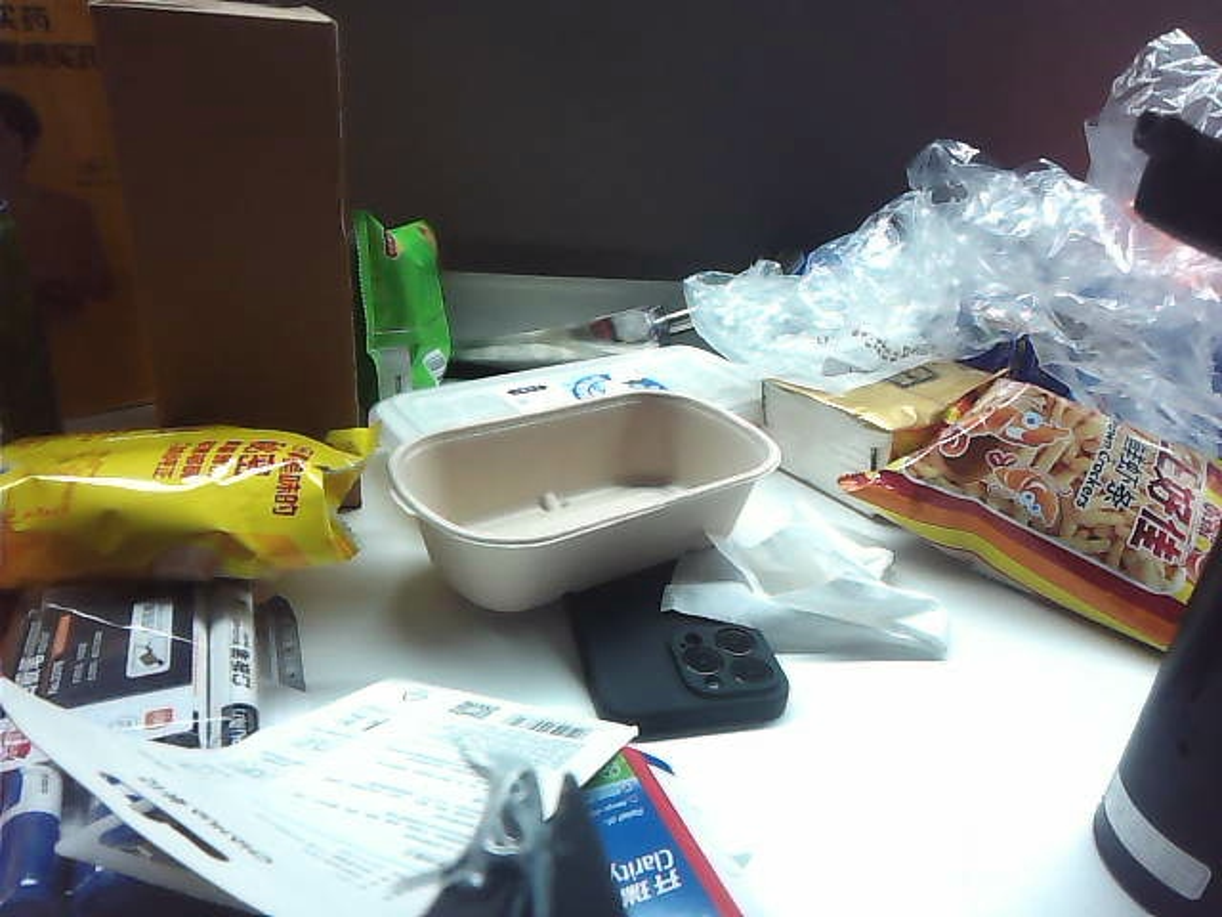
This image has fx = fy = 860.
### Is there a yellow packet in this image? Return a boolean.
True

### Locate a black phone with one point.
<673, 667>

